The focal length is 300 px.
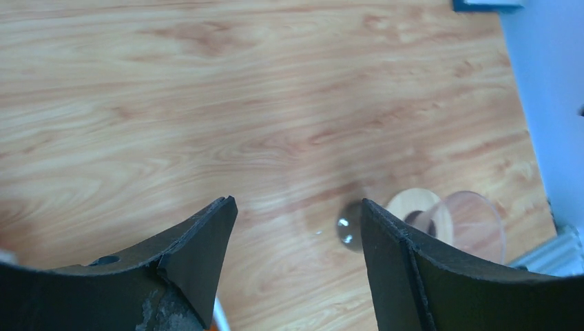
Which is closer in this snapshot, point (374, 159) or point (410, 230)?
point (410, 230)

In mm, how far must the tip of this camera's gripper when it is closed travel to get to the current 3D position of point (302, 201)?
338

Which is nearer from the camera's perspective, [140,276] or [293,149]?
[140,276]

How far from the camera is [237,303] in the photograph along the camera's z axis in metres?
0.44

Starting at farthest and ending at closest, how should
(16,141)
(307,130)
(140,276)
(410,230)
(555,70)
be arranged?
(555,70) → (307,130) → (16,141) → (410,230) → (140,276)

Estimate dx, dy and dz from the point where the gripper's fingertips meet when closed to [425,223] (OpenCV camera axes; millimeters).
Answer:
(169, 55, 239)

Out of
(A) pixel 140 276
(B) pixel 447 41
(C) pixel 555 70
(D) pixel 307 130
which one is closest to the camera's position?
(A) pixel 140 276

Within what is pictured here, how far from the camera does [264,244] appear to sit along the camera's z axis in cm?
45.8

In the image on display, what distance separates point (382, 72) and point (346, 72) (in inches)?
3.07

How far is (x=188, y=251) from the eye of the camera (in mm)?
89

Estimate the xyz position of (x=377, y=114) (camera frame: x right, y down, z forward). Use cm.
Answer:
(14.8, -10.0, 55.0)

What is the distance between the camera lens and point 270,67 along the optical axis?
486 millimetres

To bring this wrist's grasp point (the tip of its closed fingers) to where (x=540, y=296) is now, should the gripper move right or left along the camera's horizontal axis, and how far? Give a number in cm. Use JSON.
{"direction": "right", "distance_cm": 3.7}

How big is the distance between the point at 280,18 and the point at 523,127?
0.61 m

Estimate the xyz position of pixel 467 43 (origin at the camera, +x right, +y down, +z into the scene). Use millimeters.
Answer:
(375, -275, 649)

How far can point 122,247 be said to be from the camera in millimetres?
392

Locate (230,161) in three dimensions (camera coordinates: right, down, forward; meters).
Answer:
(-0.101, -0.010, 0.451)

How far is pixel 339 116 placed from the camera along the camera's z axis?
523 millimetres

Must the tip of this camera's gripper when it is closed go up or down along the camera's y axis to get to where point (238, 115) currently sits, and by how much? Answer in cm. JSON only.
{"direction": "up", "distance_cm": 9.9}

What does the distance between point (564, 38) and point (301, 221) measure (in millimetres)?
705

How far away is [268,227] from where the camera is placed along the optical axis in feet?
1.52

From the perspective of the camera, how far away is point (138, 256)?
74 millimetres

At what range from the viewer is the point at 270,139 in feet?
1.56

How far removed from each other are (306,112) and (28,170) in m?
0.39

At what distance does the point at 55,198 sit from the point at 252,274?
0.910ft

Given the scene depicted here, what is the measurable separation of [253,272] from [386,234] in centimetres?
38.1

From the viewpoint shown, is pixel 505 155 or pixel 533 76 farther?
pixel 533 76
